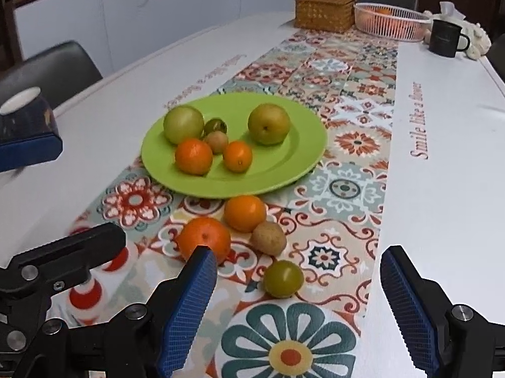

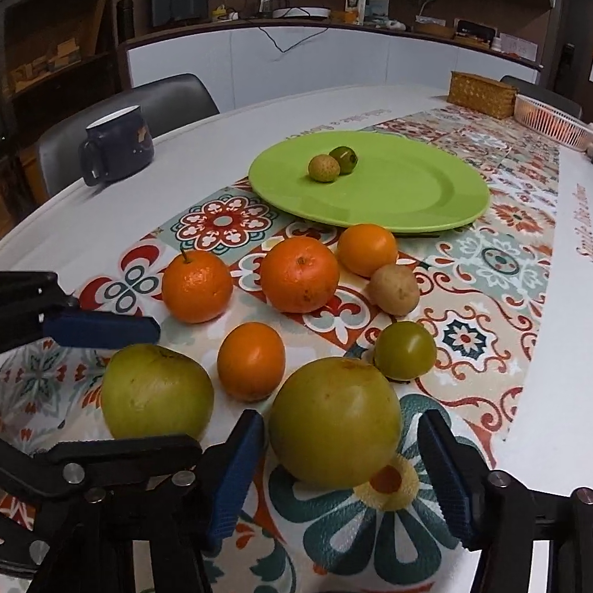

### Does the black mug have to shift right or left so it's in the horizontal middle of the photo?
right

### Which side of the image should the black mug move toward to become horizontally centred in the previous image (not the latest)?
left

